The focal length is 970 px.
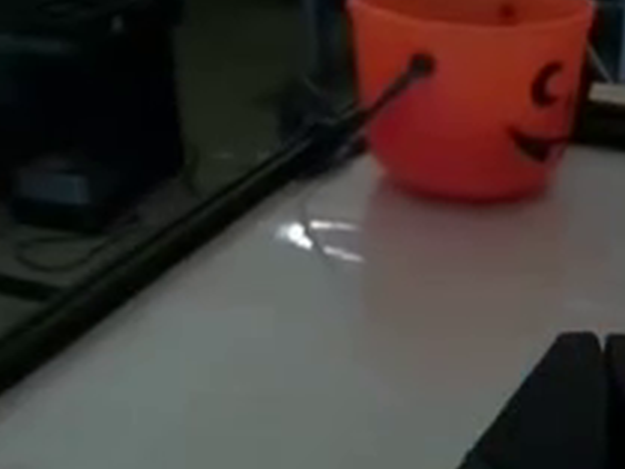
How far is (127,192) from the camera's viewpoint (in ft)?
8.700

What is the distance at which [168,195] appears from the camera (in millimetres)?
2742

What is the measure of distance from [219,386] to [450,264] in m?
0.175

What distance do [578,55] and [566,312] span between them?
20.1 centimetres

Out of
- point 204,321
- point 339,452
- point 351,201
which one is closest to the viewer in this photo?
point 339,452

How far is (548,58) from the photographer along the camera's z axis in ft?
2.059

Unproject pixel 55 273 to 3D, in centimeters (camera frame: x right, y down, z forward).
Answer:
(-56.9, 8.8, 239.4)

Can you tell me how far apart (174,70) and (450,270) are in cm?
223.8

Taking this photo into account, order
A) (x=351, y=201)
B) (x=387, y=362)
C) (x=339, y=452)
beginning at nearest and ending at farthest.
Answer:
(x=339, y=452)
(x=387, y=362)
(x=351, y=201)

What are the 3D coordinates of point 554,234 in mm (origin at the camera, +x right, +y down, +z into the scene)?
(163, 0, 641)

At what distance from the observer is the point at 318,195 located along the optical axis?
0.716 meters

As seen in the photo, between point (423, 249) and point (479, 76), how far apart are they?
0.390 ft

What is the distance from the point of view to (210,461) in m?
0.455

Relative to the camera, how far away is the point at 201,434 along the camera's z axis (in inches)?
18.65

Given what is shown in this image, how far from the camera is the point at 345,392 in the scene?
49.4 centimetres

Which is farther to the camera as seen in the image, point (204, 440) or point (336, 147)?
point (336, 147)

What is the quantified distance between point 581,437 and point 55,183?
8.503 feet

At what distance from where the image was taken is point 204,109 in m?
3.218

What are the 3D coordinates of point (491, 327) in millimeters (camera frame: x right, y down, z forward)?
(101, 52, 539)

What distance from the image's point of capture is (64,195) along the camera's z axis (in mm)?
2585

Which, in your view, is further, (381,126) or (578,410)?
(381,126)

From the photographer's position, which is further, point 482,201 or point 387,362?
point 482,201

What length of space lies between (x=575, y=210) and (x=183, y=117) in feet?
8.249
